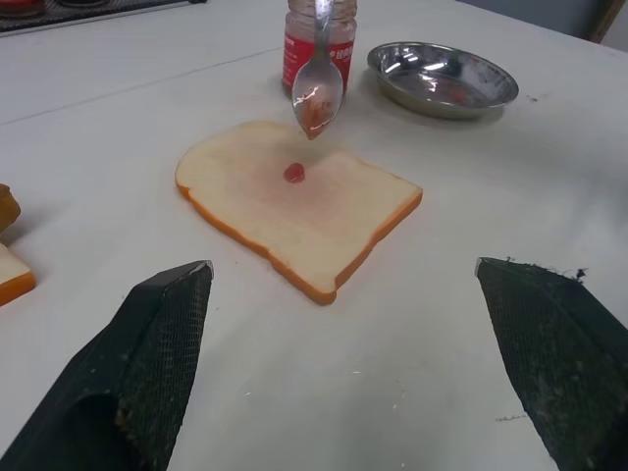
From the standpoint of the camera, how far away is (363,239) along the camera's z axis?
21.1cm

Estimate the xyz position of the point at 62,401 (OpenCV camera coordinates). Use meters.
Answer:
(-0.037, 0.024, 0.056)

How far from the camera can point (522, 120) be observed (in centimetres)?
35.6

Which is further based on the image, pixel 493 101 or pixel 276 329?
pixel 493 101

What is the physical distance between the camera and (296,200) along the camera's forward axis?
8.96 inches

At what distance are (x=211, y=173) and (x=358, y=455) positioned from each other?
173mm

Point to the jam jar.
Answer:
[340,57]

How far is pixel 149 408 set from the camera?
0.211ft

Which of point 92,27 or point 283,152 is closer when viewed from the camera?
point 283,152

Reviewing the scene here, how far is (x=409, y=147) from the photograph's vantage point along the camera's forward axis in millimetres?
301

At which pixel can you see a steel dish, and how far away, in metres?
[442,79], 0.386 metres

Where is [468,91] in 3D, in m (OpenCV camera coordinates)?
(0.150, -0.144, 0.373)

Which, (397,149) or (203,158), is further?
(397,149)

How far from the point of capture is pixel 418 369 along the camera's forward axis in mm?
170

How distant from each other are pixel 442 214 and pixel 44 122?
0.283m

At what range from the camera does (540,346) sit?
0.074m

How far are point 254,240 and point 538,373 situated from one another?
0.151 meters

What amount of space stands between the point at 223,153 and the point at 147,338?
8.05 inches

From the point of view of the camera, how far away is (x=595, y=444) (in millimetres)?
62
